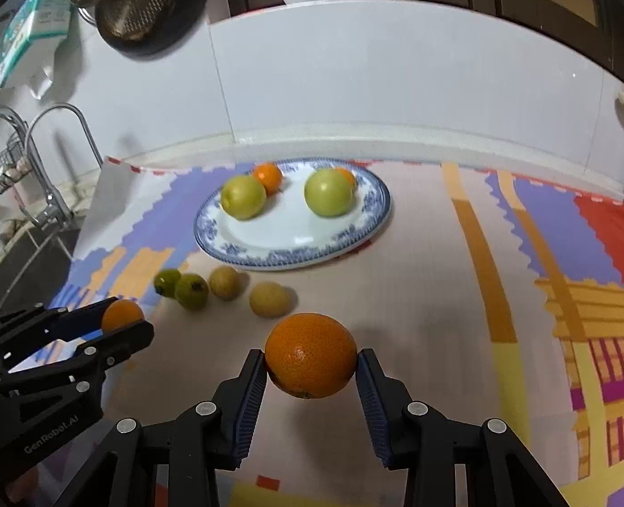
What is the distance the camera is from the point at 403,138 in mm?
343

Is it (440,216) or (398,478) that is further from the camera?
(440,216)

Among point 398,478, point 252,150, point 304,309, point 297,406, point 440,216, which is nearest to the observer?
point 398,478

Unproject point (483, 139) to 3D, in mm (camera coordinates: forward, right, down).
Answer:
(316, 242, -170)

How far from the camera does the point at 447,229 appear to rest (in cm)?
25.8

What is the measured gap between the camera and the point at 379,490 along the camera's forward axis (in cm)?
10.5

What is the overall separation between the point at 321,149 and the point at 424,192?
0.156 metres

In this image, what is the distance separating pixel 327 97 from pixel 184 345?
0.342 m

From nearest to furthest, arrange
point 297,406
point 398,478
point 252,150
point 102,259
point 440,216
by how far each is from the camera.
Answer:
point 398,478, point 297,406, point 440,216, point 102,259, point 252,150

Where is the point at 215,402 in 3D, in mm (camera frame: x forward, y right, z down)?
(76, -32, 47)

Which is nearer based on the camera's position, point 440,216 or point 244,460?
point 244,460

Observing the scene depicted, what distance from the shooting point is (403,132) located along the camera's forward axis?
34.4 centimetres

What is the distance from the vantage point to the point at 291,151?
0.388 meters

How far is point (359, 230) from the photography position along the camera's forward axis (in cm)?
24.9

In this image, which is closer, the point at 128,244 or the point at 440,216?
the point at 440,216

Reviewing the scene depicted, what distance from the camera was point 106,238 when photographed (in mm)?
341

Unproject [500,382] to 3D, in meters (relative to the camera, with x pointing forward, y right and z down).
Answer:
(0.138, 0.127, 0.082)

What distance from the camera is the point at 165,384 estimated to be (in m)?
0.165

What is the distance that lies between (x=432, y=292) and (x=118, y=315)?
0.224 metres

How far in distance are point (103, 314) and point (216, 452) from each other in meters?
0.142

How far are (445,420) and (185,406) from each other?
163 mm

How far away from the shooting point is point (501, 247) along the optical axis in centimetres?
23.2

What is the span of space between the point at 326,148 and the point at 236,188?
0.521 feet
